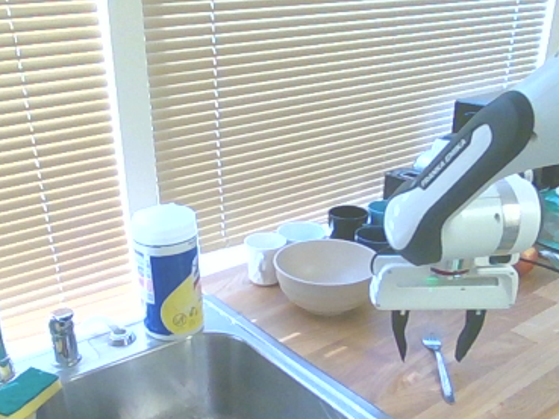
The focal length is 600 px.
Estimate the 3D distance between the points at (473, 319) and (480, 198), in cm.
26.3
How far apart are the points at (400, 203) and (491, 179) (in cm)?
12.4
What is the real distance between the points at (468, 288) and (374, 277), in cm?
12.9
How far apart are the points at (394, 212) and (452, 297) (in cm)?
22.9
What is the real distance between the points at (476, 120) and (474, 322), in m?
0.402
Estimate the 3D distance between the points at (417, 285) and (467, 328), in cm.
11.1
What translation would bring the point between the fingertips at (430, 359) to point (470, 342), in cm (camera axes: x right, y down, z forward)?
4.6, -3.0, -3.0
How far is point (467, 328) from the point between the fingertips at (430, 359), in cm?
7.5
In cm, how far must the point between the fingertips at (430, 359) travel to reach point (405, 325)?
8.3
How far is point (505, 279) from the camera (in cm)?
82.2
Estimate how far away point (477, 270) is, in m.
0.810
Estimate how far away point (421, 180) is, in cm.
64.7
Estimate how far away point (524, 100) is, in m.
0.523
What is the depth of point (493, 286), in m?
0.831
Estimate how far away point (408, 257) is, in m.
0.689
